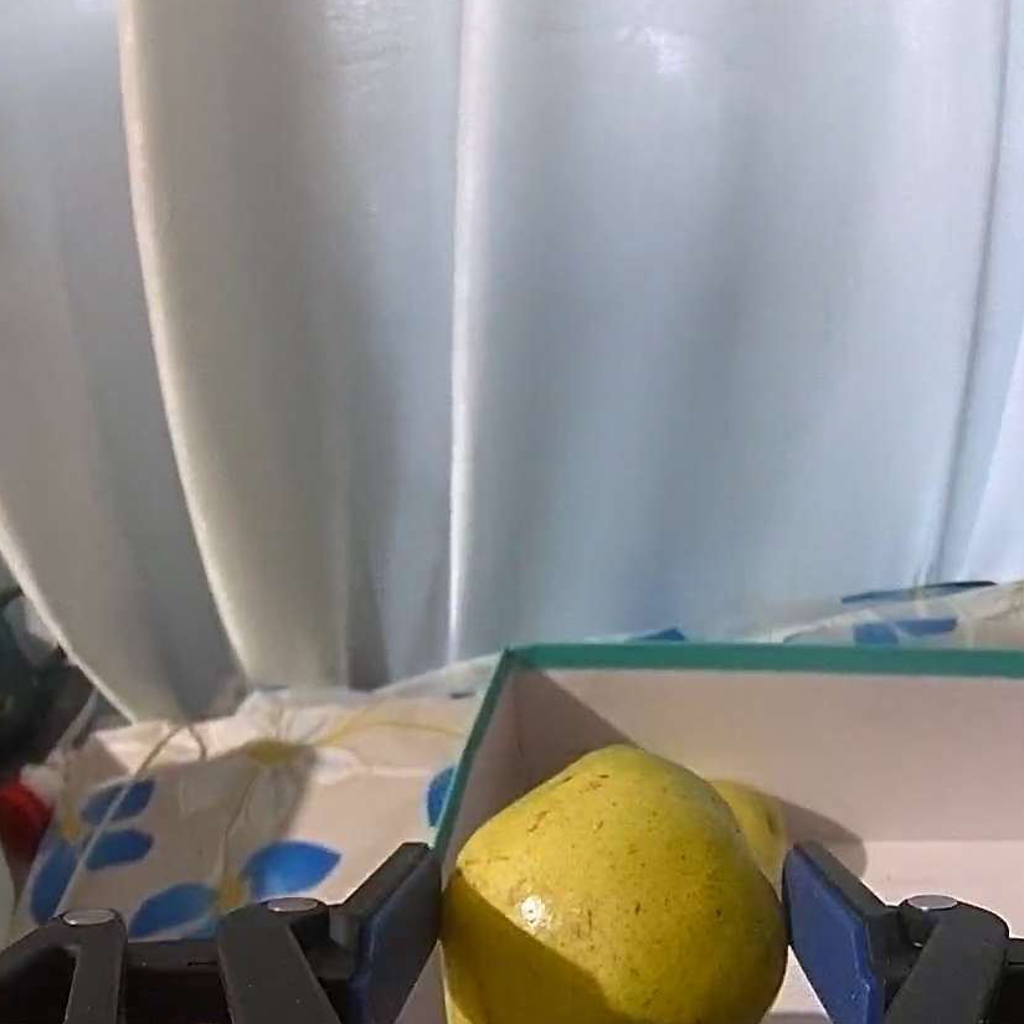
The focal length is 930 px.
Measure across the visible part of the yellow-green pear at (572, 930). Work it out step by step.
Physical span ≈ 4.9 cm
Opposite edges: (439, 939), (782, 918)
Span in the image = √((782 − 439)² + (939 − 918)²) = 344 px
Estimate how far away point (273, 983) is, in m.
0.080
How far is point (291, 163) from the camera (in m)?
0.376
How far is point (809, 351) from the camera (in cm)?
49.5
